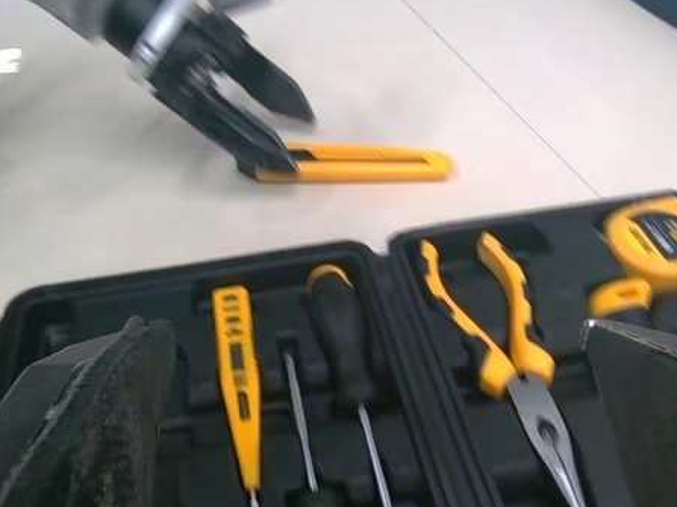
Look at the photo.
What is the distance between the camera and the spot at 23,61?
Depth: 52.9 centimeters.
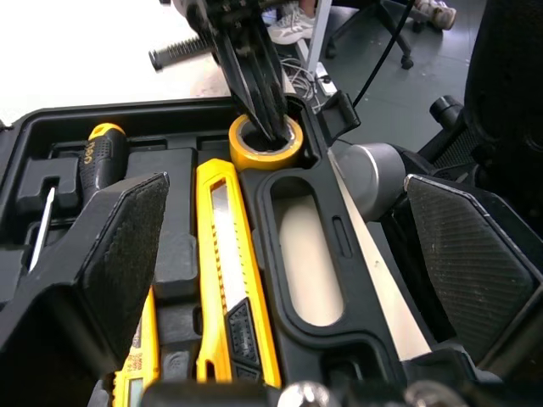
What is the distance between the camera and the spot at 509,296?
Depth: 6.1 centimeters.
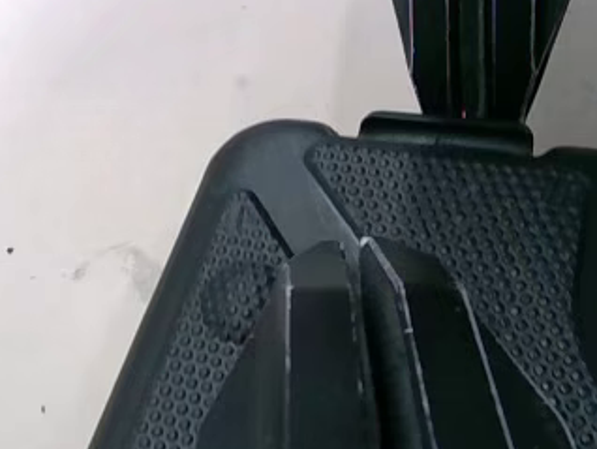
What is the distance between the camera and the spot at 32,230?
Depth: 20.7 centimeters.
